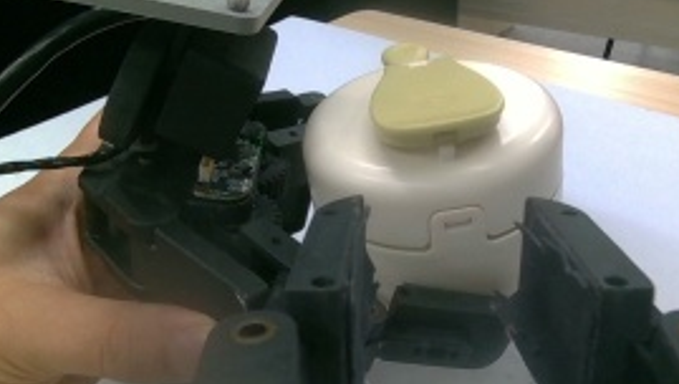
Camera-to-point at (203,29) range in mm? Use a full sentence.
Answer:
The point at (203,29) has a depth from the camera of 134 millimetres.
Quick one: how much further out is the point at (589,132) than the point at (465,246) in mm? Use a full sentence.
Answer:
Behind the point at (465,246), at a greater camera distance, sits the point at (589,132), by 197 millimetres.
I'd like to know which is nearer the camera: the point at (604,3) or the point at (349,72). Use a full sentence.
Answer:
Comparing the point at (604,3) and the point at (349,72), the smaller distance from the camera belongs to the point at (349,72).
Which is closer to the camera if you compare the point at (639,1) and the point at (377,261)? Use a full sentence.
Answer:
Of the point at (639,1) and the point at (377,261), the camera is closer to the point at (377,261).
